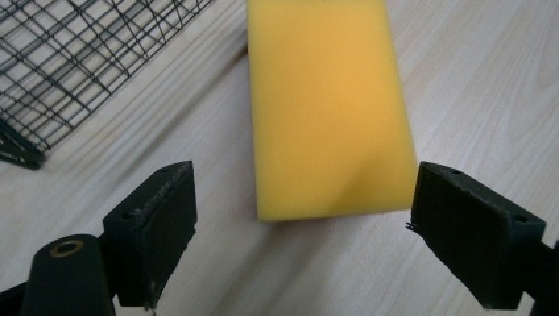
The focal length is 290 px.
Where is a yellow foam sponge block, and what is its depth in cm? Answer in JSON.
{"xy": [336, 162], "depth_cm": 11.7}
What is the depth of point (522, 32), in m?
0.180
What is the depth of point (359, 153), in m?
0.119
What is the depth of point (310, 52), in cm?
12.8
